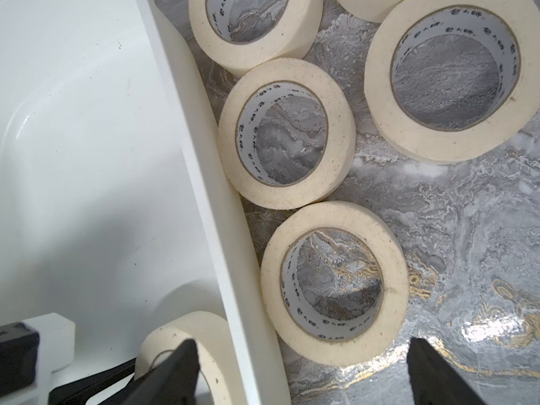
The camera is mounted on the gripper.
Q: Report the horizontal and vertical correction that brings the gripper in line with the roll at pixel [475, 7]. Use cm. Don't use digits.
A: Right by eleven centimetres, up by ten centimetres.
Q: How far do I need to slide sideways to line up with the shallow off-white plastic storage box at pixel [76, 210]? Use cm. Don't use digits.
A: Left by twenty-seven centimetres.
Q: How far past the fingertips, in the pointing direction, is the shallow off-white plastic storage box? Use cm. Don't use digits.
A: Twenty-three centimetres.
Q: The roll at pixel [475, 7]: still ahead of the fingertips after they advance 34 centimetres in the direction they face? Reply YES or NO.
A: NO.
